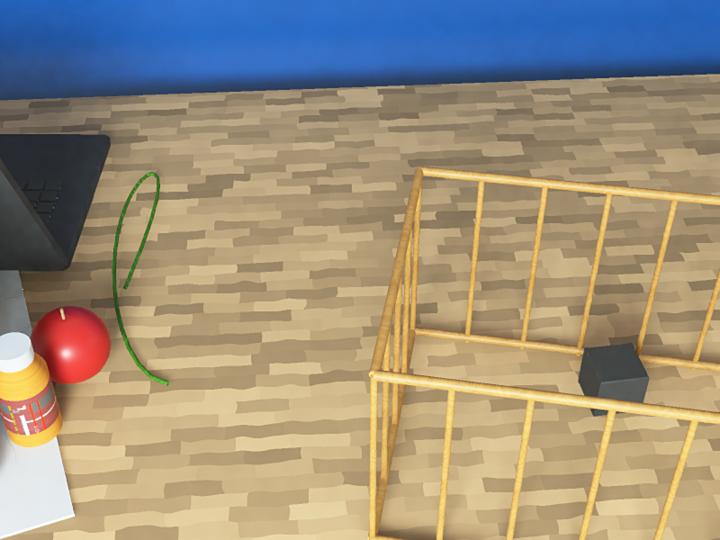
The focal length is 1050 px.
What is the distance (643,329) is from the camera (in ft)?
2.908

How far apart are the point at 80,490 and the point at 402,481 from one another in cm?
25.0

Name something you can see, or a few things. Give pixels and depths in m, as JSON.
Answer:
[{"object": "cube", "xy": [613, 374], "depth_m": 0.846}, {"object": "bottle", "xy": [26, 393], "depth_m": 0.801}]

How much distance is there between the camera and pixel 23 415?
0.813 metres

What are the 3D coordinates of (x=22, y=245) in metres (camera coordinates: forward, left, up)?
(0.951, 0.307, 0.023)

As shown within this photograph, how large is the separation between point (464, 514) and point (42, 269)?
0.475 m

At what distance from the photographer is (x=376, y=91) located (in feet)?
4.118

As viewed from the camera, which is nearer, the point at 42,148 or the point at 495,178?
the point at 495,178

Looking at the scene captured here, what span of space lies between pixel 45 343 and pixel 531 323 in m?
0.424

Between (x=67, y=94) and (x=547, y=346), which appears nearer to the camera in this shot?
(x=547, y=346)

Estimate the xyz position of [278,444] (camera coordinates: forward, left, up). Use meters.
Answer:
(0.844, 0.066, -0.141)

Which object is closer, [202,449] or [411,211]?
[411,211]

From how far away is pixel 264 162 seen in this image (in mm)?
1143

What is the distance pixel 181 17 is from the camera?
127.8 cm

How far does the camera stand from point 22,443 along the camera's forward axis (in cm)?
83.6

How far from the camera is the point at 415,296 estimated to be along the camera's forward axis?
907 millimetres

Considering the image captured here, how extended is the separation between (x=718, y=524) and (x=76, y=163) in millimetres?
731

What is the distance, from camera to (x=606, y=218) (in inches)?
32.23
